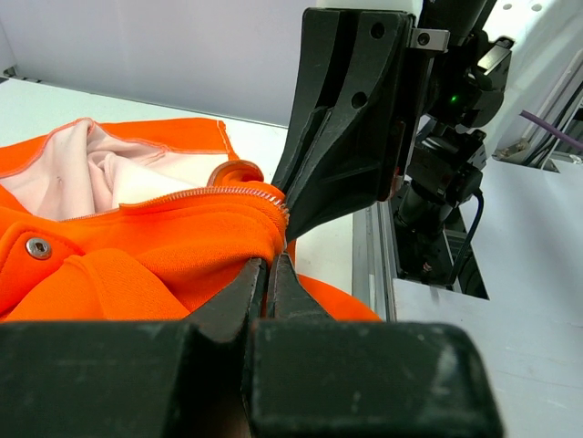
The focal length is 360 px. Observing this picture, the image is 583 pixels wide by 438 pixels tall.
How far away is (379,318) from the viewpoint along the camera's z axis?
1.250 feet

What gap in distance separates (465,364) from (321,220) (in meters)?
0.16

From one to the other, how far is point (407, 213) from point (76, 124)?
455 mm

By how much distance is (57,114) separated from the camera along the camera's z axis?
1.964 ft

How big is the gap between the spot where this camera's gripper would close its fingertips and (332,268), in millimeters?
289

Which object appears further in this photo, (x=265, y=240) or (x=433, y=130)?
(x=433, y=130)

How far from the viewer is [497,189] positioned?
612 millimetres

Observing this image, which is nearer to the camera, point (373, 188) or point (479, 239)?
point (373, 188)

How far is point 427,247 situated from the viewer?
1.529 feet

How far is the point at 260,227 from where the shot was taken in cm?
14.3

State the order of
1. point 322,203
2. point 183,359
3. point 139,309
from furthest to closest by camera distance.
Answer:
point 322,203 > point 139,309 > point 183,359

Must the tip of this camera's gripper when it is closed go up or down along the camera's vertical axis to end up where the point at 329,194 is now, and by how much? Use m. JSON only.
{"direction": "up", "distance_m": 0.032}

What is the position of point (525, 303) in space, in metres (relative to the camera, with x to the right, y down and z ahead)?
(0.294, 0.099, 0.433)

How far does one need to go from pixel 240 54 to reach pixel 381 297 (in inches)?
19.65

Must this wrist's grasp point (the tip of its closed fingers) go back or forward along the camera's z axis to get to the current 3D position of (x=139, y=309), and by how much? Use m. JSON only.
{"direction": "back", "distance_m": 0.020}

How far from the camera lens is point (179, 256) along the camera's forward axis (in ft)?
0.46

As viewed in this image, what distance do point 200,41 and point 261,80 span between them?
0.420 ft

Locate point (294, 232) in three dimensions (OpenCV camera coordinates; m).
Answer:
(0.005, 0.005, 0.178)

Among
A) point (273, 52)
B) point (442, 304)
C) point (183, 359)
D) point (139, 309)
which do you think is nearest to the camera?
point (183, 359)

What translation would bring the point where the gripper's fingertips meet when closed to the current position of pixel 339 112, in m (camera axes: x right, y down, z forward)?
(0.033, -0.071, 0.028)

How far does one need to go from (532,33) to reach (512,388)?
0.33 meters

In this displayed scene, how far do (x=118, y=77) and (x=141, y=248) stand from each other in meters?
0.68

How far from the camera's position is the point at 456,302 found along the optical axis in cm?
41.5

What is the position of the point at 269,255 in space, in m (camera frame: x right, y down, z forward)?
(-0.006, 0.012, 0.135)

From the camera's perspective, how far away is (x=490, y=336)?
388 millimetres

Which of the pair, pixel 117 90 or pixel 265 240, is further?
pixel 117 90

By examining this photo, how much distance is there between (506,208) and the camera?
1.887 feet
